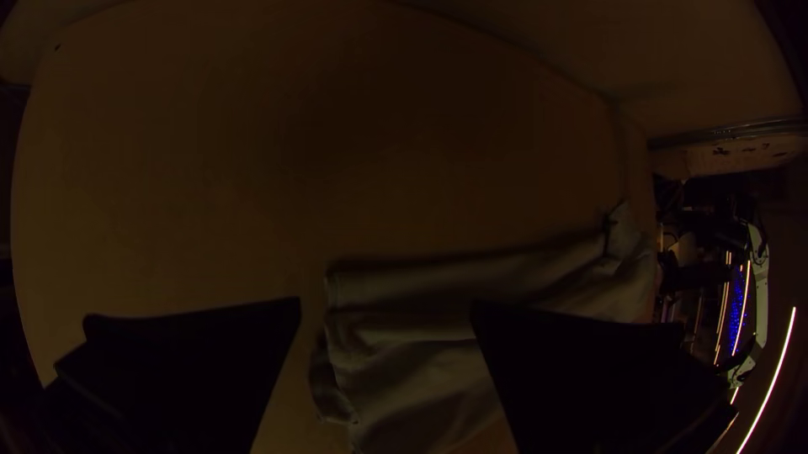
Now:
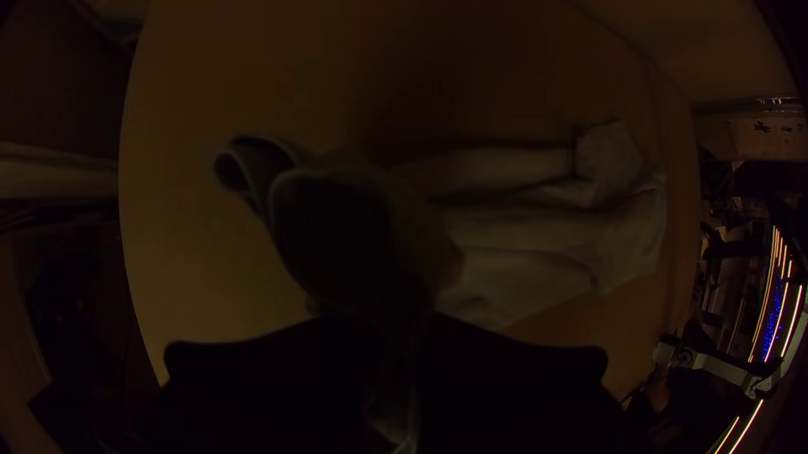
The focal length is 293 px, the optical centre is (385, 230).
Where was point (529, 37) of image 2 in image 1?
[483, 109]
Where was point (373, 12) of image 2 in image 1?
[268, 98]
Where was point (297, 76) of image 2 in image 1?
[167, 215]
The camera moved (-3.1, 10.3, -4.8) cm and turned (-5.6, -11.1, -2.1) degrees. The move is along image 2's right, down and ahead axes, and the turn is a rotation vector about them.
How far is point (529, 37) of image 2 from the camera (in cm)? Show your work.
Match in image 1: (483, 109)
Lens distortion: too large to triangulate
Depth by eye ≈ 26.9 cm
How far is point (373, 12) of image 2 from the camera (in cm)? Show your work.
Match in image 1: (268, 98)
Lens distortion: too large to triangulate
Depth by eye ≈ 22.5 cm
